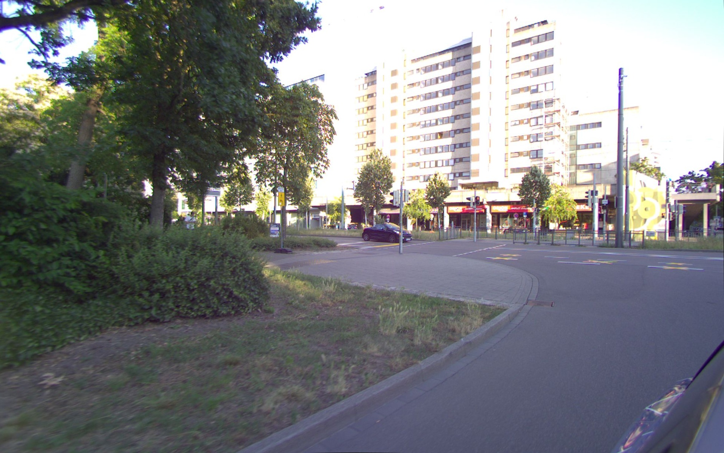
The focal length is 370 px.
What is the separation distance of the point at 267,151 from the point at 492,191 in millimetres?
43449

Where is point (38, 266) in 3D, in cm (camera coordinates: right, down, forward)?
(-414, 55, 487)

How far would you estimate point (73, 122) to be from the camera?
830 inches

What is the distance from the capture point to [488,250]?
19.0 meters

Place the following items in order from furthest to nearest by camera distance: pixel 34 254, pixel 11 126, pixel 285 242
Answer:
pixel 11 126, pixel 285 242, pixel 34 254

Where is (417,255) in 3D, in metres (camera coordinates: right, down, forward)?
(2.61, 1.40, 16.20)

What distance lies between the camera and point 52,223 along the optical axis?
18.2ft

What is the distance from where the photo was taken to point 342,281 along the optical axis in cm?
888

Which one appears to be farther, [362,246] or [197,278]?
[362,246]

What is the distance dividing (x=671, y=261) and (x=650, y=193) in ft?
132

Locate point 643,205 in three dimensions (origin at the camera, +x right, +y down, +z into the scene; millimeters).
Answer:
(35010, -1930, 45760)

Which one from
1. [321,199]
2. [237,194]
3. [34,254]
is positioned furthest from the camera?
[321,199]

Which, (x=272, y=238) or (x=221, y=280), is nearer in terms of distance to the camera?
(x=221, y=280)

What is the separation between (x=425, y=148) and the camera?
77.8 m

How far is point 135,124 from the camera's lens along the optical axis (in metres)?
9.74

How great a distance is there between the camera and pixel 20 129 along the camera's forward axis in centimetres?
2632

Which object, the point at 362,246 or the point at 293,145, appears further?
the point at 362,246

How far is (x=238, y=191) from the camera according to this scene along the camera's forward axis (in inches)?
1707

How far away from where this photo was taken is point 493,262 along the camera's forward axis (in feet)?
44.8

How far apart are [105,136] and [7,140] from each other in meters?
30.1

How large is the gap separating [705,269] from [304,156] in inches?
635

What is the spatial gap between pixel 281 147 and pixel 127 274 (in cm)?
1451

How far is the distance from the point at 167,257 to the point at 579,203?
49.5 m
